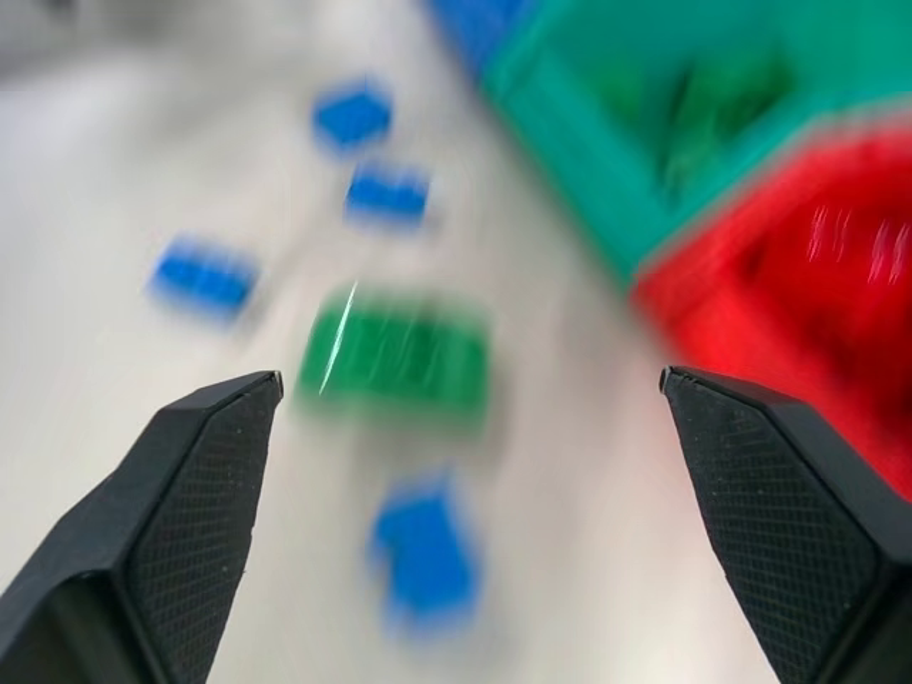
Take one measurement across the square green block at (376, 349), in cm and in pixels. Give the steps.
Actual span: about 5.9 cm
Edges: (310, 343), (487, 361)
Span in the image = sqrt((487 - 310)^2 + (361 - 343)^2) = 178 px
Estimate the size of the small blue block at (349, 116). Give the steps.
Actual span: about 3.7 cm
Edges: (318, 131), (391, 98)
Span in the image = sqrt((391 - 318)^2 + (131 - 98)^2) = 80 px
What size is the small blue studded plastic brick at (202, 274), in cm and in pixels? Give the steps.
Actual span: about 3.4 cm
Edges: (161, 258), (248, 293)
Span in the image = sqrt((248 - 161)^2 + (293 - 258)^2) = 94 px
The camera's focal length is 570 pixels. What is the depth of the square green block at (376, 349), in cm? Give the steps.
Depth = focal length * actual span / span in the image = 570 * 5.9 / 178 = 18.9 cm
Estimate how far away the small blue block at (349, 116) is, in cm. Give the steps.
Depth = focal length * actual span / span in the image = 570 * 3.7 / 80 = 26.4 cm
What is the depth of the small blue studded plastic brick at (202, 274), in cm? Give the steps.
Depth = focal length * actual span / span in the image = 570 * 3.4 / 94 = 20.6 cm
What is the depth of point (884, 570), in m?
0.06
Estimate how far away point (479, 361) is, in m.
0.19
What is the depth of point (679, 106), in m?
0.26
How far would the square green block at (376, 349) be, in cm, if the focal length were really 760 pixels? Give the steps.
Depth = focal length * actual span / span in the image = 760 * 5.9 / 178 = 25.2 cm
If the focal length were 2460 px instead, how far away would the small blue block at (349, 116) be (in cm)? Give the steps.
Depth = focal length * actual span / span in the image = 2460 * 3.7 / 80 = 113.8 cm
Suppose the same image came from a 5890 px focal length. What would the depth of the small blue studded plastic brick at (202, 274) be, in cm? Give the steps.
Depth = focal length * actual span / span in the image = 5890 * 3.4 / 94 = 213.0 cm
